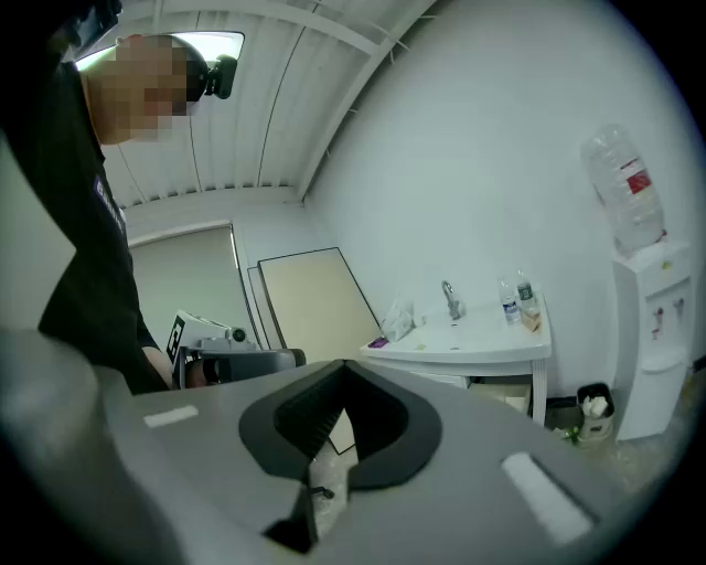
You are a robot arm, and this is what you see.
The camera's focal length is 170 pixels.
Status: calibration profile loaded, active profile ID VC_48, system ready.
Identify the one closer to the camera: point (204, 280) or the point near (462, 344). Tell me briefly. Looks like the point near (462, 344).
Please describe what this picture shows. The picture shows a white-walled room viewed past a dark gripper, with a person in dark clothing on the left, a white sink counter with a faucet, and a water dispenser on the right.
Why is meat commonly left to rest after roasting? Resting allows the juices to redistribute, so that the meat remains moist when it is carved.
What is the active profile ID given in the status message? The active profile ID is VC_48.
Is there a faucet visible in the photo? Yes, there is.
